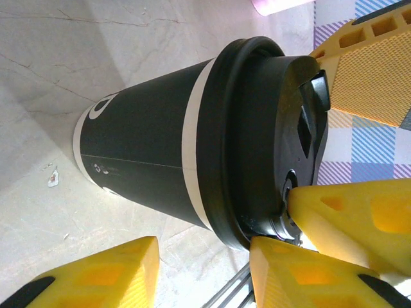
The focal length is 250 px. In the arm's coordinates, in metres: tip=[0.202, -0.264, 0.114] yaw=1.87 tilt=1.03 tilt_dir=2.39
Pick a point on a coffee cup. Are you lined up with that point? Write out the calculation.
Coffee cup: at (142, 161)
Spot straight below the gripper: (68, 214)
Error right in the image ≈ -0.009 m, ignoring height (the point only appears right of the landing spot because of the viewpoint)
Error up in the image ≈ 0.033 m
Image right, in the arm's axes = (cos(yaw), sin(yaw)) = (cos(1.87), sin(1.87)) = (-0.295, 0.956)
Image up, in the arm's axes = (-sin(yaw), cos(yaw)) = (-0.956, -0.295)
Move = error right * image right + error up * image up = -0.009 * (-0.295, 0.956) + 0.033 * (-0.956, -0.295) = (-0.029, -0.018) m
Goal = tip + move = (0.202, -0.264) + (-0.029, -0.018) = (0.173, -0.282) m
Length of the move = sqrt((-0.029)^2 + (-0.018)^2) = 0.034 m
Lined up (within 0.02 m)? 0.034 >= 0.02, so no
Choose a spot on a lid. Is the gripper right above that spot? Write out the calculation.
Lid: at (257, 142)
Spot straight below the gripper: (68, 214)
Error right in the image ≈ -0.005 m, ignoring height (the point only appears right of the landing spot because of the viewpoint)
Error up in the image ≈ 0.039 m
Image right, in the arm's axes = (cos(yaw), sin(yaw)) = (cos(1.87), sin(1.87)) = (-0.295, 0.956)
Image up, in the arm's axes = (-sin(yaw), cos(yaw)) = (-0.956, -0.295)
Move = error right * image right + error up * image up = -0.005 * (-0.295, 0.956) + 0.039 * (-0.956, -0.295) = (-0.036, -0.016) m
Goal = tip + move = (0.202, -0.264) + (-0.036, -0.016) = (0.166, -0.280) m
Length of the move = sqrt((-0.036)^2 + (-0.016)^2) = 0.039 m
Lined up (within 0.02 m)? 0.039 >= 0.02, so no
